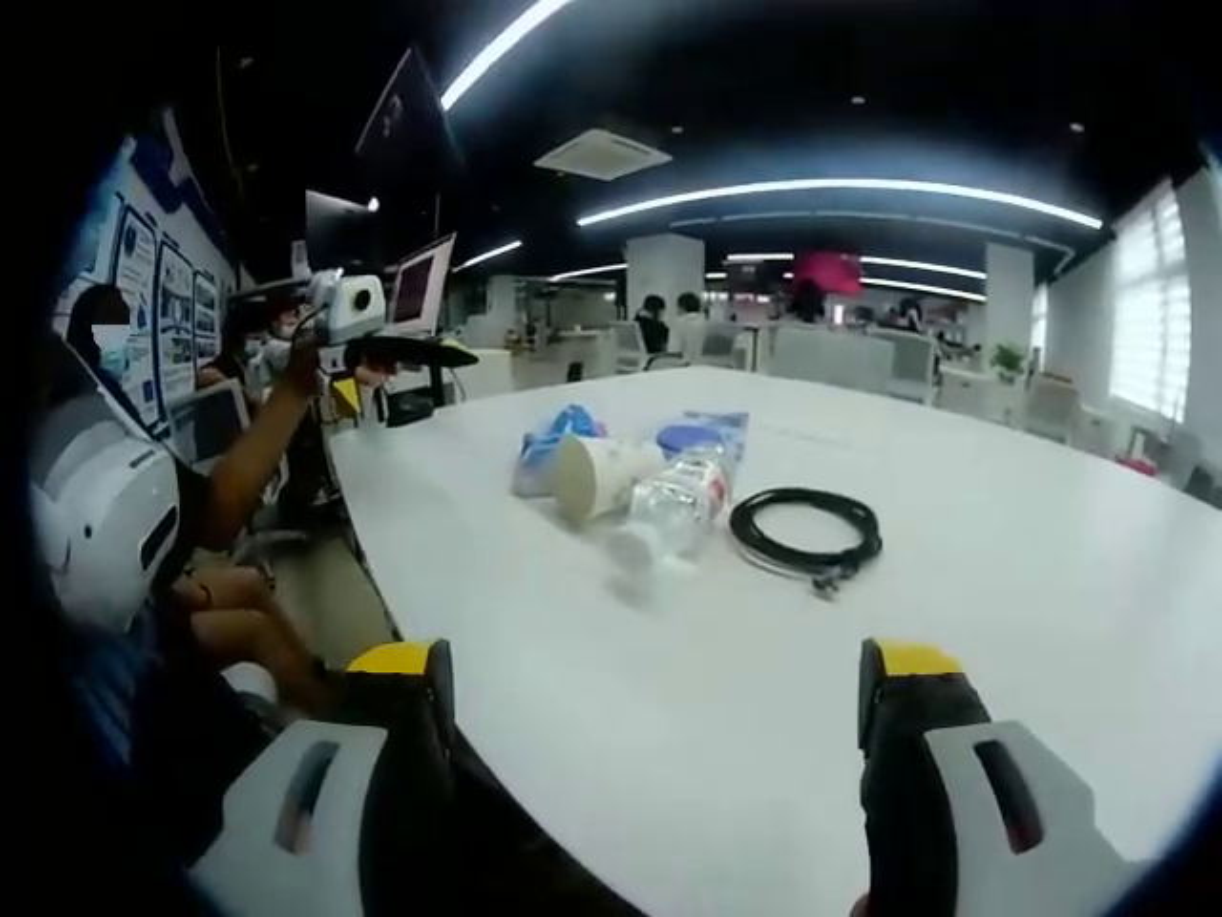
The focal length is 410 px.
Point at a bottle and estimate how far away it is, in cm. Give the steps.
Pixel: (676, 505)
Endpoints: (636, 486), (709, 530)
Span in pixels = sqrt((709 - 636)^2 + (530 - 486)^2) = 85 px
Actual span ≈ 6.3 cm
Depth = focal length * actual span / span in pixels = 410 * 6.3 / 85 = 30.4 cm
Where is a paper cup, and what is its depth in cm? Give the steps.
Pixel: (596, 472)
Endpoints: (605, 513), (609, 440)
Span in pixels = sqrt((609 - 605)^2 + (513 - 440)^2) = 73 px
Actual span ≈ 5.9 cm
Depth = focal length * actual span / span in pixels = 410 * 5.9 / 73 = 33.1 cm
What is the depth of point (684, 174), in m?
3.470
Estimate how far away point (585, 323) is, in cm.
512.5
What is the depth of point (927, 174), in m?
2.326
